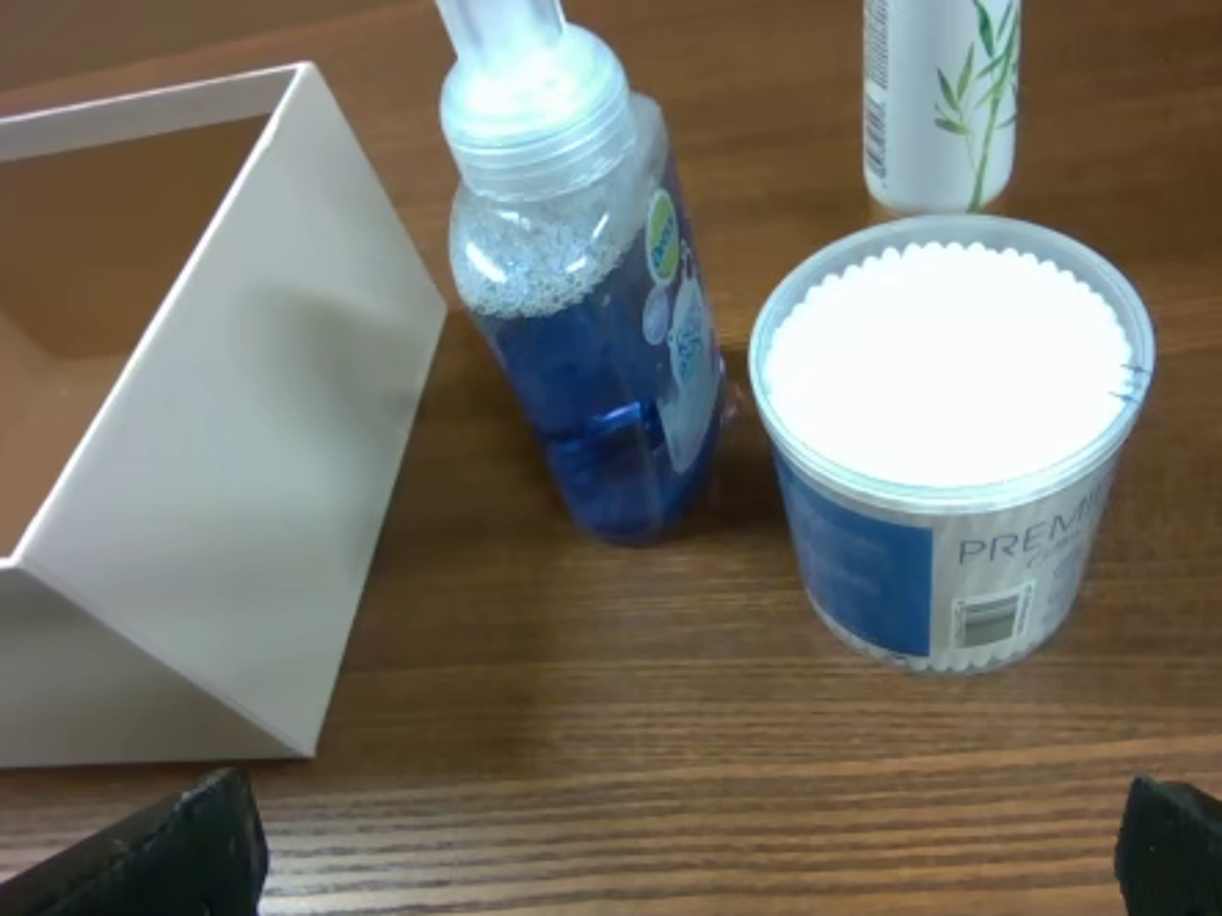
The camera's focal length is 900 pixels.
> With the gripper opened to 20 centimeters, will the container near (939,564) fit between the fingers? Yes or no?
yes
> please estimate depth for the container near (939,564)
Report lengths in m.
0.182 meters
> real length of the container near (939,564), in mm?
108 millimeters
